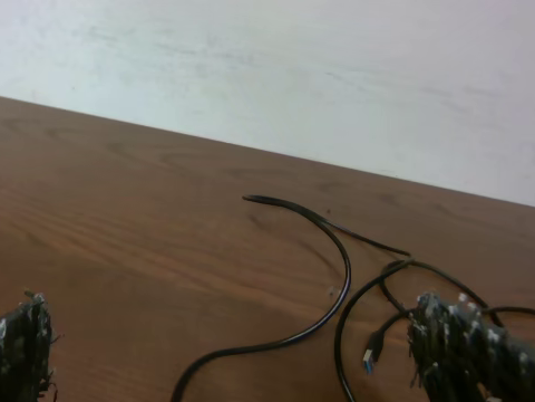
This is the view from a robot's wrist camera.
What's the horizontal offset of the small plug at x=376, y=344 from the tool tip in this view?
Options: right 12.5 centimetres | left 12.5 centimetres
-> right 12.5 centimetres
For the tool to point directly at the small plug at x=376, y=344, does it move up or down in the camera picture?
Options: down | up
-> down
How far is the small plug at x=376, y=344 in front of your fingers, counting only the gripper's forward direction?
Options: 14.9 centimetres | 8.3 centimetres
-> 14.9 centimetres
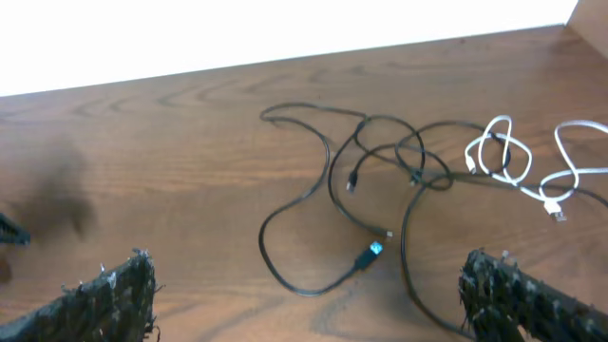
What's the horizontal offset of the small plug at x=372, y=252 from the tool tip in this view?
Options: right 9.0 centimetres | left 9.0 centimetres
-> right 9.0 centimetres
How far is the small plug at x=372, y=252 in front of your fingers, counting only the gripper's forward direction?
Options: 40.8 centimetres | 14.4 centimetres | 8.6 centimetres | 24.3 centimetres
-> 24.3 centimetres
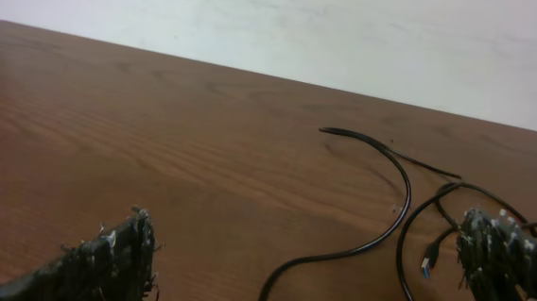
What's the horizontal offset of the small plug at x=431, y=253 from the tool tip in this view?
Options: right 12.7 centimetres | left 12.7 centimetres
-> right 12.7 centimetres
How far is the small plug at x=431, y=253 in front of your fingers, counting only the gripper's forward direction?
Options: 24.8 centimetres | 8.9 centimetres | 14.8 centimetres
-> 14.8 centimetres
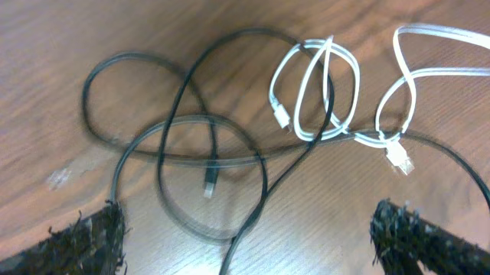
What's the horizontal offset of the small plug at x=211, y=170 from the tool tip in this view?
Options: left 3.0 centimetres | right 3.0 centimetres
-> left 3.0 centimetres
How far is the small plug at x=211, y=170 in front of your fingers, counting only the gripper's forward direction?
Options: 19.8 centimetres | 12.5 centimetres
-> 12.5 centimetres
